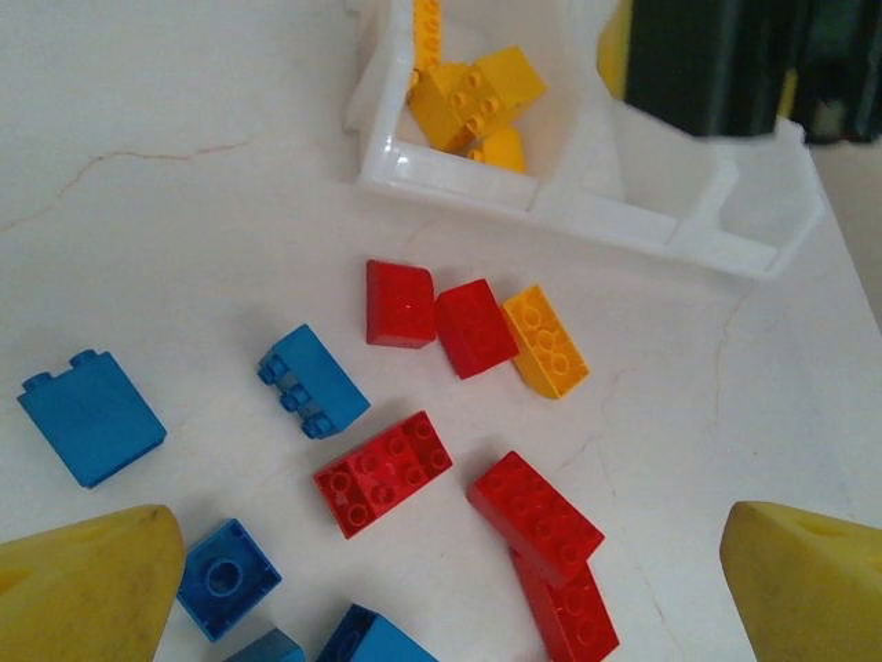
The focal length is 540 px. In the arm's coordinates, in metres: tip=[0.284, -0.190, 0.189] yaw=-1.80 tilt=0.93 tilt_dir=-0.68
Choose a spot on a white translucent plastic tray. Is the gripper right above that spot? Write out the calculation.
White translucent plastic tray: pixel (616, 178)
Going straight down, the gripper lands at: (253, 534)
Error right in the image ≈ 0.246 m
Error up in the image ≈ 0.259 m
Image right, in the arm's axes = (cos(yaw), sin(yaw)) = (cos(-1.80), sin(-1.80)) = (-0.227, -0.974)
Image up, in the arm's axes = (-sin(yaw), cos(yaw)) = (0.974, -0.227)
Move = error right * image right + error up * image up = 0.246 * (-0.227, -0.974) + 0.259 * (0.974, -0.227) = (0.196, -0.298) m
New position = tip + move = (0.284, -0.190) + (0.196, -0.298) = (0.480, -0.488) m
Distance to move = sqrt(0.196^2 + (-0.298)^2) = 0.357 m
Lined up (within 0.02 m)? 0.357 >= 0.02, so no
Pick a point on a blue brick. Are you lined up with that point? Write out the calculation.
Blue brick: pixel (90, 413)
Going straight down, the gripper lands at: (253, 534)
Error right in the image ≈ -0.068 m
Error up in the image ≈ 0.041 m
Image right, in the arm's axes = (cos(yaw), sin(yaw)) = (cos(-1.80), sin(-1.80)) = (-0.227, -0.974)
Image up, in the arm's axes = (-sin(yaw), cos(yaw)) = (0.974, -0.227)
Move = error right * image right + error up * image up = -0.068 * (-0.227, -0.974) + 0.041 * (0.974, -0.227) = (0.055, 0.057) m
New position = tip + move = (0.284, -0.190) + (0.055, 0.057) = (0.339, -0.133) m
Distance to move = sqrt(0.055^2 + 0.057^2) = 0.079 m
Lined up (within 0.02 m)? 0.079 >= 0.02, so no
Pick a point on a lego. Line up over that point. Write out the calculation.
Lego: pixel (320, 392)
Going straight down, the gripper lands at: (253, 534)
Error right in the image ≈ 0.015 m
Error up in the image ≈ 0.057 m
Image right, in the arm's axes = (cos(yaw), sin(yaw)) = (cos(-1.80), sin(-1.80)) = (-0.227, -0.974)
Image up, in the arm's axes = (-sin(yaw), cos(yaw)) = (0.974, -0.227)
Move = error right * image right + error up * image up = 0.015 * (-0.227, -0.974) + 0.057 * (0.974, -0.227) = (0.052, -0.028) m
New position = tip + move = (0.284, -0.190) + (0.052, -0.028) = (0.336, -0.218) m
Distance to move = sqrt(0.052^2 + (-0.028)^2) = 0.059 m
Already lined up (within 0.02 m)? 0.059 >= 0.02, so no
